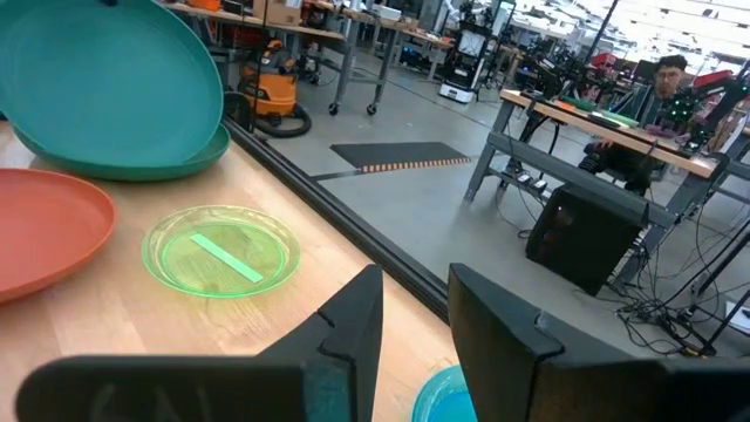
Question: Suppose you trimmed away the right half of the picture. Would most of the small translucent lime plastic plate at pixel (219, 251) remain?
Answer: yes

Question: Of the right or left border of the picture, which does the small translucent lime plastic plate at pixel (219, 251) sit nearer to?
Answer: left

